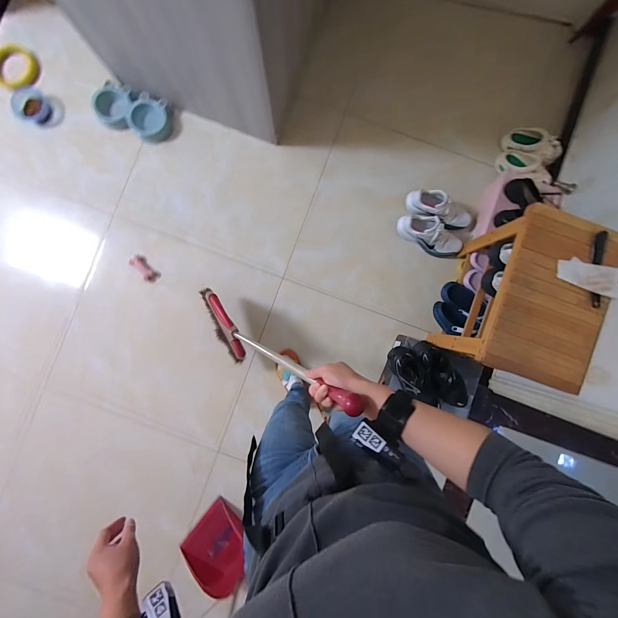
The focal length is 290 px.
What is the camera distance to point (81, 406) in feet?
4.965

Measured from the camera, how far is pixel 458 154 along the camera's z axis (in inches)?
52.26

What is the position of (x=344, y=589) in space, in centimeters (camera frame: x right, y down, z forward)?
(2.4, 19.5, 20.5)

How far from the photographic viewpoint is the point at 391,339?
4.358ft

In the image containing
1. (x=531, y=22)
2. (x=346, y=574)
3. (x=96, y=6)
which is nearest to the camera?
(x=346, y=574)

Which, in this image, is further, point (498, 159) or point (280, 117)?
point (498, 159)

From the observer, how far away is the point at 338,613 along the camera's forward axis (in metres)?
0.192

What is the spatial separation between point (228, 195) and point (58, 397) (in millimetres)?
1328

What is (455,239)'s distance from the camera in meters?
1.290

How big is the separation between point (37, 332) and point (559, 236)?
7.098 feet

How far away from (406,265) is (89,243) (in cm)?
168.7

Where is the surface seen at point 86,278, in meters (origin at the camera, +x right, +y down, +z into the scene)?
(-1.256, -0.171, 1.660)

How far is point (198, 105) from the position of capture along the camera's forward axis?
1.226m

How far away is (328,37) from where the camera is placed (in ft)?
3.892

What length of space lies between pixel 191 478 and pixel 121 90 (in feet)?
5.687

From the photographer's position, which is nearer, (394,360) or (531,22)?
(394,360)

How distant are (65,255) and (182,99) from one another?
1031 mm

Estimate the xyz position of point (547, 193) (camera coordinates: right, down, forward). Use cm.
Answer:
(101.6, -49.0, 125.2)

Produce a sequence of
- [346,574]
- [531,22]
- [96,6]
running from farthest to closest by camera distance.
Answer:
1. [531,22]
2. [96,6]
3. [346,574]

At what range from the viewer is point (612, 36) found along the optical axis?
125.0 centimetres

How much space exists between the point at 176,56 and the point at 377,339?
4.237 feet

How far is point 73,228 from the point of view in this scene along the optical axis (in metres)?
1.550

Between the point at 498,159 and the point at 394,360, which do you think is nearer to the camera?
the point at 394,360
